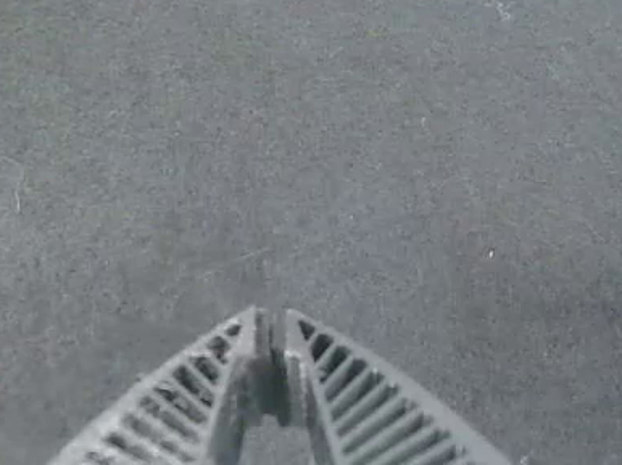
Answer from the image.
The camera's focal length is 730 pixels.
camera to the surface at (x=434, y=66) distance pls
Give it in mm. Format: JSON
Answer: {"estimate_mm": 227}
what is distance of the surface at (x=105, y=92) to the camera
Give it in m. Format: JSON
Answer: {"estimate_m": 0.235}
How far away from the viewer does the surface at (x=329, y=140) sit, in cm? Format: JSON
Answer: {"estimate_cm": 22.0}
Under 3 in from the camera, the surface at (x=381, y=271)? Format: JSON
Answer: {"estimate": false}
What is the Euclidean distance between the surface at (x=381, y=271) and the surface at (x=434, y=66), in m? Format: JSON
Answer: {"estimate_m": 0.069}
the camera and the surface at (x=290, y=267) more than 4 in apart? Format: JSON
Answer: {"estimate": true}
